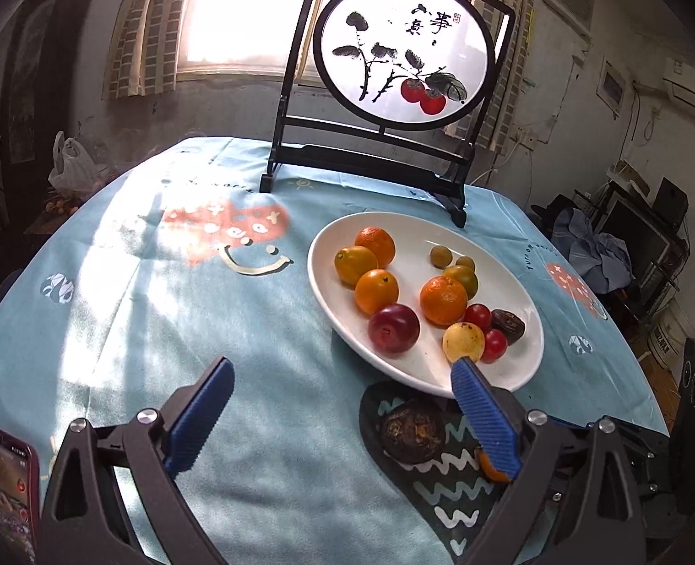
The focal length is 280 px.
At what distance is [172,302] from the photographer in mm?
203

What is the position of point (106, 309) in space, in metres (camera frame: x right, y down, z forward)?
(-0.202, 0.024, 0.171)

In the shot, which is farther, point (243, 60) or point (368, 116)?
point (243, 60)

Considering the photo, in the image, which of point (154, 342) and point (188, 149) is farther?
point (188, 149)

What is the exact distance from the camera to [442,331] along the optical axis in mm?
254

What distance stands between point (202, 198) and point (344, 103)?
10.97 inches

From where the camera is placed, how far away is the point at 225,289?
0.233 meters

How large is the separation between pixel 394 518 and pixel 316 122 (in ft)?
1.653

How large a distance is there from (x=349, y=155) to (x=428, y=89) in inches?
7.27

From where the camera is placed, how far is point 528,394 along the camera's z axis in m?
0.217

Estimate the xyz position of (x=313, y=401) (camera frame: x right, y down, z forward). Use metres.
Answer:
(-0.023, 0.082, 0.181)

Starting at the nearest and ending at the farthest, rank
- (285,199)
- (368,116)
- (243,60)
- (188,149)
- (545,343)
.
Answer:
(545,343) < (285,199) < (368,116) < (188,149) < (243,60)

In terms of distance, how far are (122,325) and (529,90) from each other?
1497 millimetres

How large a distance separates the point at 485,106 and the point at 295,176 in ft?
1.231

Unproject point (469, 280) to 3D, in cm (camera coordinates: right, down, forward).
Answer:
(12.6, -0.1, 27.3)

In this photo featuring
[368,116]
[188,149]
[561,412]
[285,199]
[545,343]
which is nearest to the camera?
[561,412]

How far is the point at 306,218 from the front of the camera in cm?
34.6

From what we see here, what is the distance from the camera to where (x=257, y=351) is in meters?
0.196

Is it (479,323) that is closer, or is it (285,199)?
(479,323)

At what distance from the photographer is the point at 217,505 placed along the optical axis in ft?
0.359

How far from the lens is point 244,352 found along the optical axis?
0.629 feet

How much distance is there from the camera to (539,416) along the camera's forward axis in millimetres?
64

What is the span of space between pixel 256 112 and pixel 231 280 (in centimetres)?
94.9
